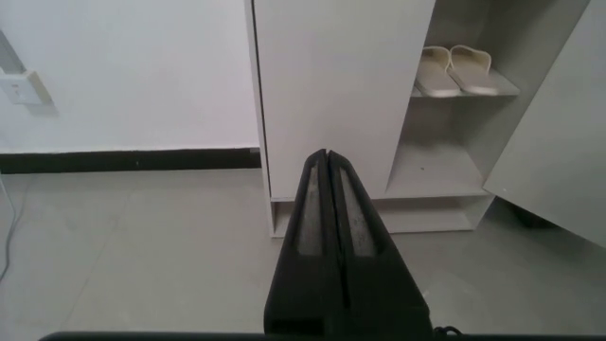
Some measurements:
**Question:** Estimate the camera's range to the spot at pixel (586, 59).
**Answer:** approx. 51.9 centimetres

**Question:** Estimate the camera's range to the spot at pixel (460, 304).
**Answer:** approx. 72.7 centimetres

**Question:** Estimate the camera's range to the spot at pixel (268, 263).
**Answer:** approx. 78.3 centimetres

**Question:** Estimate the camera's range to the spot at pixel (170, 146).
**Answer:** approx. 96.0 centimetres

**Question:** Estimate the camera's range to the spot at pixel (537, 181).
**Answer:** approx. 66.3 centimetres

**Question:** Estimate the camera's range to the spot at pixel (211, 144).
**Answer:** approx. 96.1 centimetres

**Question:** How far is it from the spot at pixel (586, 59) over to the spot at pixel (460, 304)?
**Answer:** approx. 55.1 centimetres

